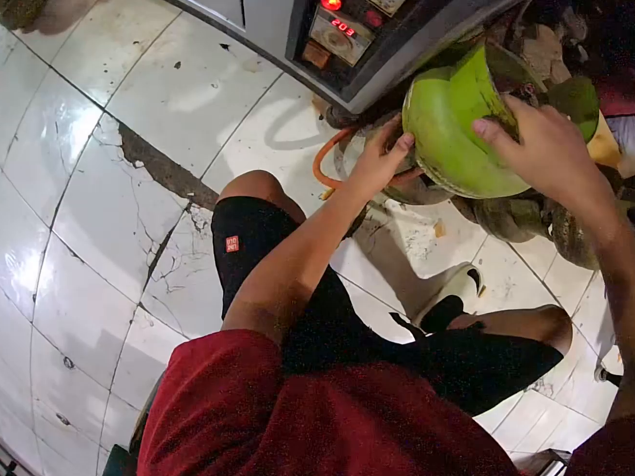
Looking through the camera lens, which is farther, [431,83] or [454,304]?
[454,304]

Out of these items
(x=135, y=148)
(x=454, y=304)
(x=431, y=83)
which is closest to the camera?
(x=431, y=83)

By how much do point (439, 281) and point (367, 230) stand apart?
285 mm

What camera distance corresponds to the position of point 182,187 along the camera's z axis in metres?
0.721

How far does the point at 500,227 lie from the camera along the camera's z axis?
703 millimetres

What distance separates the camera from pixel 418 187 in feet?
2.054

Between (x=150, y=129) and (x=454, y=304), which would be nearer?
(x=150, y=129)

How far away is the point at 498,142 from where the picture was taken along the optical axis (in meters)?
0.245

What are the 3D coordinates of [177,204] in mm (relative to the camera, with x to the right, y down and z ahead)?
(-373, -87, 726)

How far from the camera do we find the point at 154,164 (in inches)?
27.57

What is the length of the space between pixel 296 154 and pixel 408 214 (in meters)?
0.353

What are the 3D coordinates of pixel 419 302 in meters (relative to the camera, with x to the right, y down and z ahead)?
(0.308, 0.198, 0.857)

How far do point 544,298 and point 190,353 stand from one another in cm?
128.6

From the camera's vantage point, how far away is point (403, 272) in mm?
844

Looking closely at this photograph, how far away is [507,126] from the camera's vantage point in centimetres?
23.3

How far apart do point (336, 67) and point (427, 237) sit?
55.7 centimetres

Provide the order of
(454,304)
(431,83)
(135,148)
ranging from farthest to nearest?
1. (454,304)
2. (135,148)
3. (431,83)

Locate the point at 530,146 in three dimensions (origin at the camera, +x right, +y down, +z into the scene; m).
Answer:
(0.195, -0.088, 0.217)

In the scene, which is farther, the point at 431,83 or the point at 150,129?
the point at 150,129

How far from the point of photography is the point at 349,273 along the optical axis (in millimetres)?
796

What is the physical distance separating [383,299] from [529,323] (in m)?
0.434

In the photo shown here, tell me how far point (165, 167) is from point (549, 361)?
97.9cm

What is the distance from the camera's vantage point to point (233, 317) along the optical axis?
0.351 m
